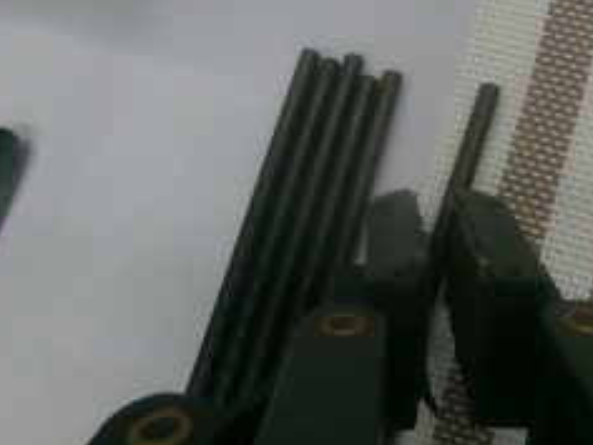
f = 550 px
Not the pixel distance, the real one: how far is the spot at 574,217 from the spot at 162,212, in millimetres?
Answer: Just about 88mm.
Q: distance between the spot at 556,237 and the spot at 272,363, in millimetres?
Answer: Roughly 63mm in a straight line.
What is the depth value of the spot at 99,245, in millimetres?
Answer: Its depth is about 130mm.
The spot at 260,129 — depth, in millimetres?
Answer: The spot at 260,129 sits about 123mm away.
